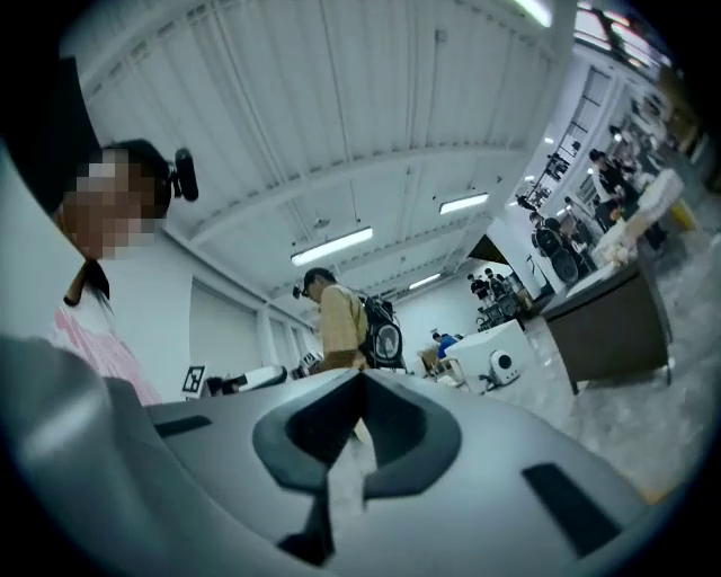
### I'd like to know which is nearer the camera: the spot at (355,210) or the spot at (291,351).
I'd say the spot at (355,210).

### I'd like to know which is nearer the camera: the spot at (319,245) or the spot at (464,220).
I'd say the spot at (319,245).

### I'd like to know which is nearer the camera: the spot at (418,148) or the spot at (428,329).
I'd say the spot at (418,148).

### Between the spot at (464,220) and the spot at (291,351), what's the distance?
My estimate is 4.18 meters.

### What distance separates the spot at (250,316) from the camera?
It's about 2.41 meters away.

